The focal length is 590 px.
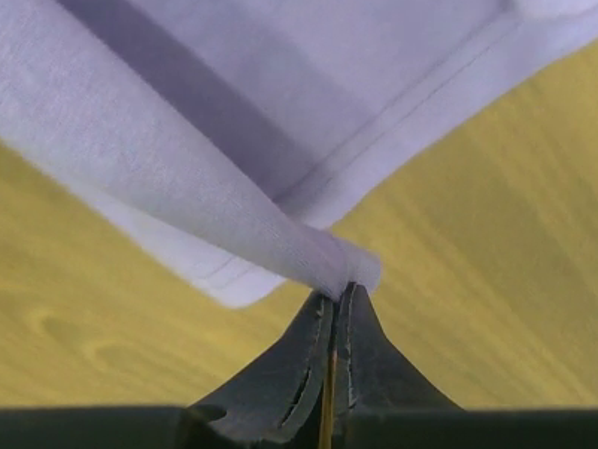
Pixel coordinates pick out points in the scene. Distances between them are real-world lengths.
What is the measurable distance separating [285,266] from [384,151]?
58 mm

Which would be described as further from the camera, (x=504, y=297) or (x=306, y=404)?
(x=504, y=297)

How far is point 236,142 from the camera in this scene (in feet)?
0.60

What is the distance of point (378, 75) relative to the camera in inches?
6.77

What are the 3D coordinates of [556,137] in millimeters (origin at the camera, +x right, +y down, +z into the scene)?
(87, -29, 190)

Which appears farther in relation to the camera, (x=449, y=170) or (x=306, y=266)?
(x=449, y=170)

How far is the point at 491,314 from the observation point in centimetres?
24.2

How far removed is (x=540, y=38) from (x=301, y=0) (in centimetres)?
7.0

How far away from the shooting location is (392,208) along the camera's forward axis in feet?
0.67

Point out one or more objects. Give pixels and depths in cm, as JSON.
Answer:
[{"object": "shirt", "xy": [254, 51], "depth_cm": 16.5}]

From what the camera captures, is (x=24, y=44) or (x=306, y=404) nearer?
(x=306, y=404)

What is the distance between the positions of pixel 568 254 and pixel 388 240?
77 millimetres

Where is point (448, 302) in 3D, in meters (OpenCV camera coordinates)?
(0.060, 0.031, 0.235)

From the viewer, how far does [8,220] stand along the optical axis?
19.2cm

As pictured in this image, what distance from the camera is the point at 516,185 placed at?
0.661 feet

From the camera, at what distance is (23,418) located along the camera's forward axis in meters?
0.04

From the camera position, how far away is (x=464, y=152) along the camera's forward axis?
191mm

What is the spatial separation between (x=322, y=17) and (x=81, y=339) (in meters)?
0.15
